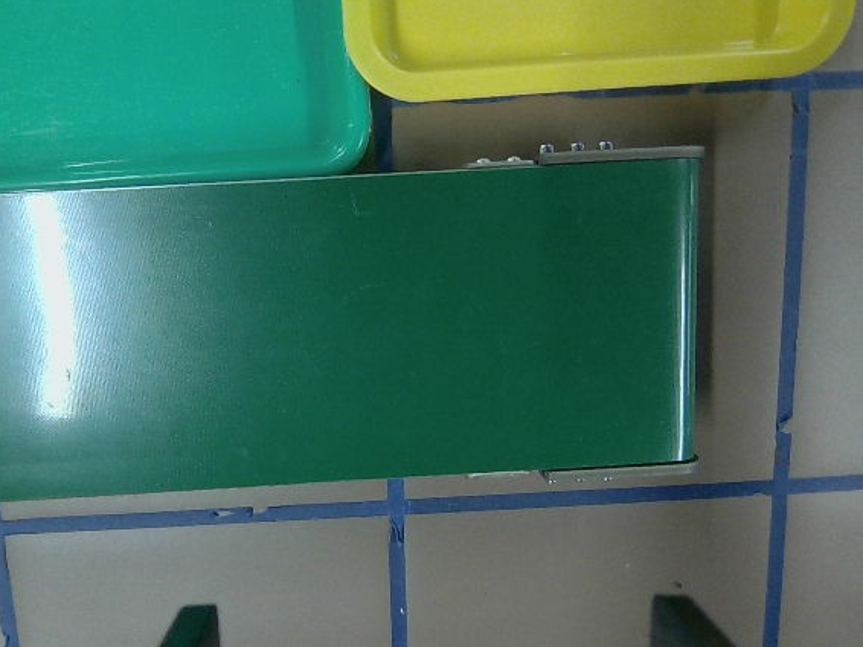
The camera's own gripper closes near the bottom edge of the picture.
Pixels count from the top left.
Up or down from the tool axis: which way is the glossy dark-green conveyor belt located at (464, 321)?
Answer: Up
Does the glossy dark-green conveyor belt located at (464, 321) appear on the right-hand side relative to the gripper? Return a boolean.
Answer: True
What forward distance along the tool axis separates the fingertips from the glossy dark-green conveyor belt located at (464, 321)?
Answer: 19.2 cm
